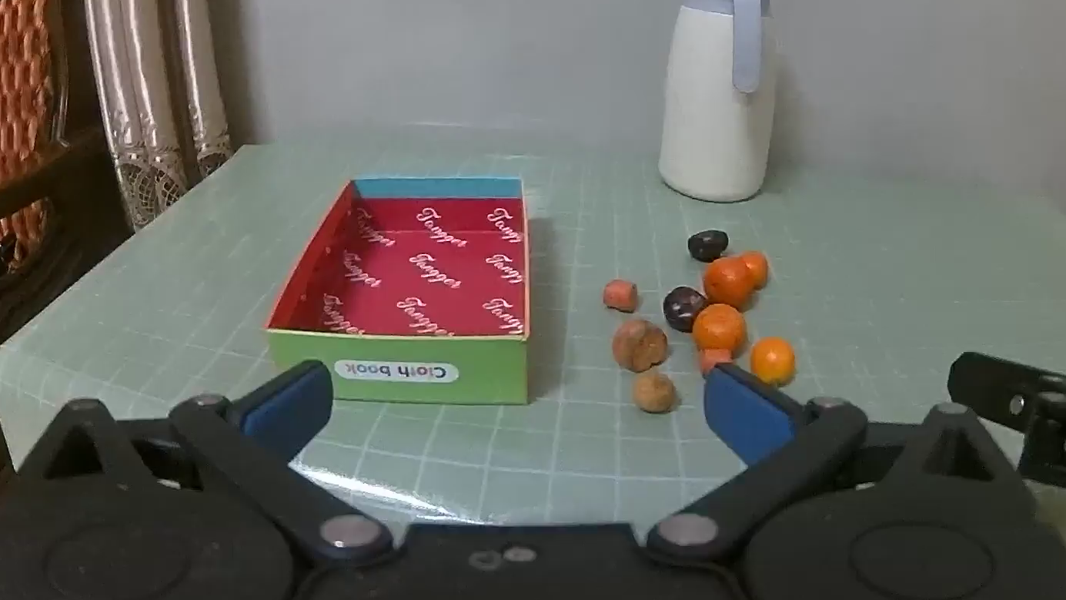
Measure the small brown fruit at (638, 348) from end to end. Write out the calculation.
Physical size ≈ 3.4 cm
Endpoints: (628, 369), (651, 323)
Size in pixels = √((651 - 628)² + (369 - 323)²) = 51 px
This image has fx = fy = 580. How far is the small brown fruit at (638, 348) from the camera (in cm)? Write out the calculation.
Distance from the camera = focal length · physical size / size in pixels = 580 · 3.4 / 51 = 38.7 cm
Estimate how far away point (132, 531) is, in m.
0.050
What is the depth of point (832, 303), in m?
0.445
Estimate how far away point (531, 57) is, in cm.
71.7
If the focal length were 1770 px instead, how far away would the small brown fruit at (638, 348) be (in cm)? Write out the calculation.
Distance from the camera = focal length · physical size / size in pixels = 1770 · 3.4 / 51 = 118.0 cm
